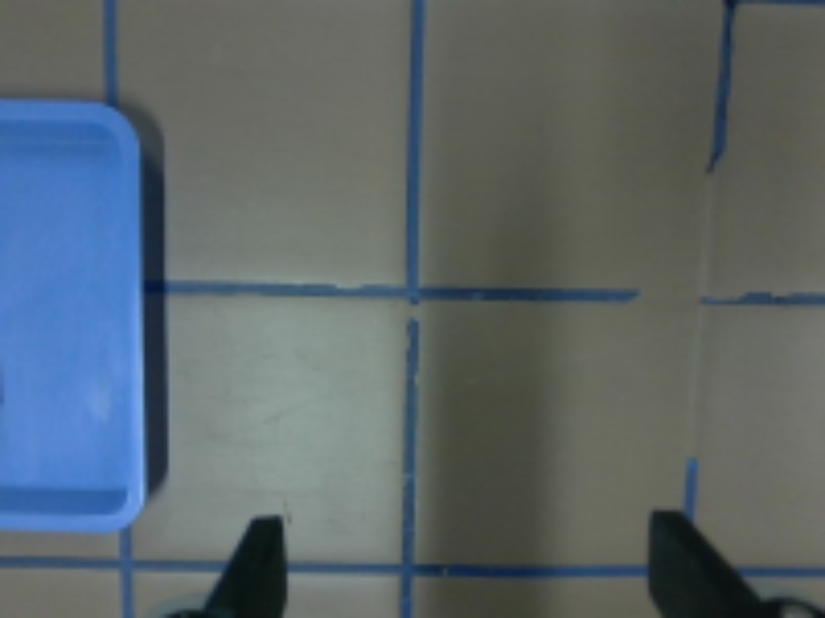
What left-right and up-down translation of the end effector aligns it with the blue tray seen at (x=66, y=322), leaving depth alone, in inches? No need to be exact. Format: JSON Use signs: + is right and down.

{"right_in": -12, "down_in": -1}

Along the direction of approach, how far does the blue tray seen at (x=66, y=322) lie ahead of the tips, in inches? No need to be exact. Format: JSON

{"answer_in": 13}

